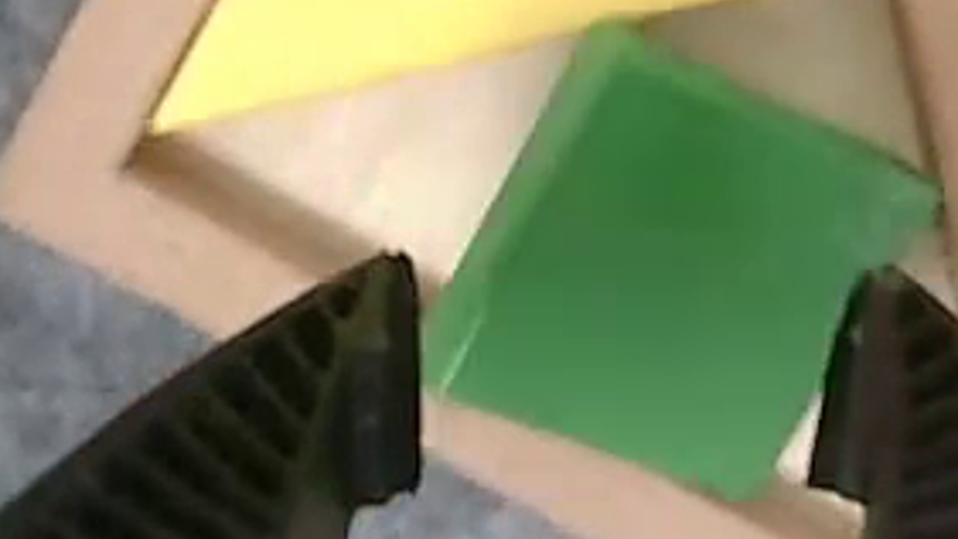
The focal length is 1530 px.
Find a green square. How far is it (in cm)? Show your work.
Position in the image: (669, 250)
Edge pixels: (583, 442), (772, 102)
Apparent size = √((772 − 583)² + (442 − 102)²) = 389 px
Real size ≈ 3.7 cm
Distance from the camera = focal length × real size ÷ apparent size = 1530 × 3.7 ÷ 389 = 14.6 cm
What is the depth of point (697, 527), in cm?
15.1
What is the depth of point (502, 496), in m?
0.158
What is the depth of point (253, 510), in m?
0.098
